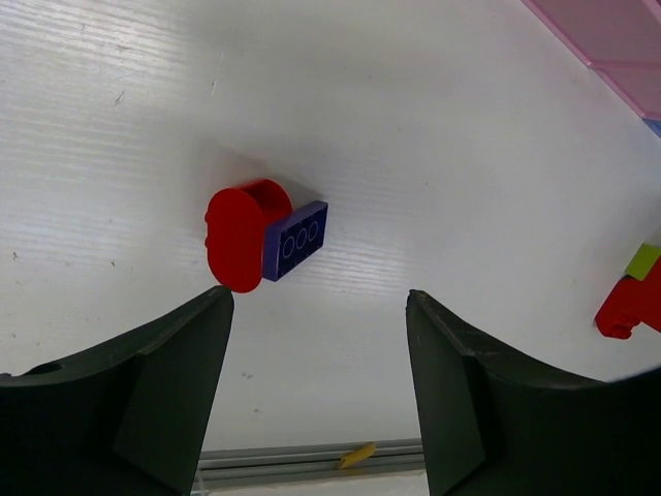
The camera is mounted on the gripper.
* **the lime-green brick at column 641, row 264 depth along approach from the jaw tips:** 15 centimetres
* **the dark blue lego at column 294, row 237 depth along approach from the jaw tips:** 8 centimetres
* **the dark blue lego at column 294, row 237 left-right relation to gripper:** Left
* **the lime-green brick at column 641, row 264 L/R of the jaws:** Right
